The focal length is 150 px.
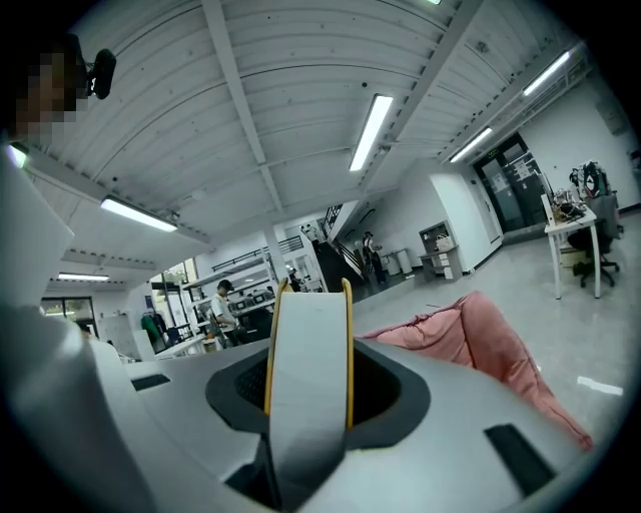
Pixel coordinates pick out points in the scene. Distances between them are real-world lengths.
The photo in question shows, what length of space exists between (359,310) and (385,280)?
1.54 meters

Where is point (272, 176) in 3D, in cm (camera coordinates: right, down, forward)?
(-74.6, -137.2, 216.7)

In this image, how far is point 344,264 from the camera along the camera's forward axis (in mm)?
5253

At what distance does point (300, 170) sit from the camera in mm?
2268

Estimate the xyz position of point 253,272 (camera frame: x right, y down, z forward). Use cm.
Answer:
(-135.7, 19.5, 297.0)

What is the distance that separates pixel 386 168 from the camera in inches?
110.47

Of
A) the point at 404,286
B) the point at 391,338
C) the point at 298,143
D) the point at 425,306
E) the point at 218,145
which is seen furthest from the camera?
the point at 404,286

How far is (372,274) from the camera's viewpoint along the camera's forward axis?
4.77 meters

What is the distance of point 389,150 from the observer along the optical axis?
1.83 m

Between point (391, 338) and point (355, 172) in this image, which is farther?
point (355, 172)

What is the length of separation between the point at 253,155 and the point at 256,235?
101.47 inches

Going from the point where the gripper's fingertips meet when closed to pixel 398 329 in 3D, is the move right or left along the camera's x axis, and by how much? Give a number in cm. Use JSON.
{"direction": "right", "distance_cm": 33.1}

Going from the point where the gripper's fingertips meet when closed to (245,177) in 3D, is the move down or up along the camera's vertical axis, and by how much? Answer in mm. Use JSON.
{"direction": "up", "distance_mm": 1308}

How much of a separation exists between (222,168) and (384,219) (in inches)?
174.09

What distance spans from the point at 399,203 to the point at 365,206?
1.12 m

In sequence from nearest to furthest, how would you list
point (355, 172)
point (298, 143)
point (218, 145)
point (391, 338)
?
point (391, 338) < point (218, 145) < point (298, 143) < point (355, 172)

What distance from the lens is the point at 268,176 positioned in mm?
1915

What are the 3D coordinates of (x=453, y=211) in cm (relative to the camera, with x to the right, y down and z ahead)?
(292.1, -111.0, 257.4)

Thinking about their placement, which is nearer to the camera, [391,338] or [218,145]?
[391,338]

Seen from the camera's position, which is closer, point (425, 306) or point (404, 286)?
point (425, 306)

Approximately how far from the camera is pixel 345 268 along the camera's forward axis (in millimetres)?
5230

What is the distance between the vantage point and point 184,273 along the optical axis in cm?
385.7

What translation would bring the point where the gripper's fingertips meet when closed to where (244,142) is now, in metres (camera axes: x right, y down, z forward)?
(-0.866, -1.455, 1.278)

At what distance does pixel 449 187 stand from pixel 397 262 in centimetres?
249.5

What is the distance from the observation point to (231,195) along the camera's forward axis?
2163 millimetres

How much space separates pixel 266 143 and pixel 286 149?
0.30 metres

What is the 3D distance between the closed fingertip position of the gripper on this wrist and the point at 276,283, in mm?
3047
